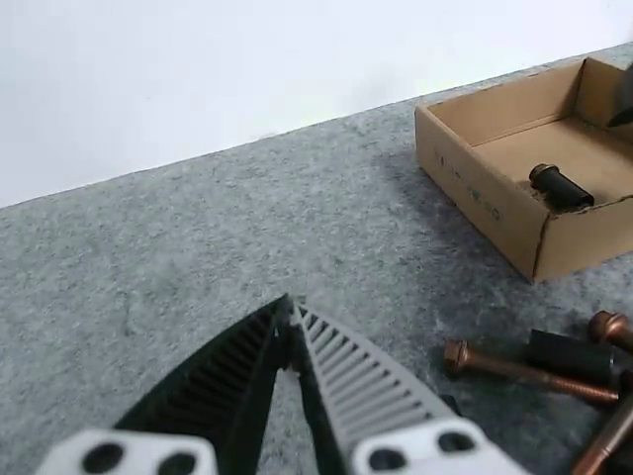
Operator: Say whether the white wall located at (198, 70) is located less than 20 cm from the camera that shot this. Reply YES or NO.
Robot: NO.
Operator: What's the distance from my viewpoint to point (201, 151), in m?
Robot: 0.477 m.
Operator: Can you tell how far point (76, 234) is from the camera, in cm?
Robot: 36.9 cm.
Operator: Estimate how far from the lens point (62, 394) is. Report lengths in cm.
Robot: 24.8 cm.
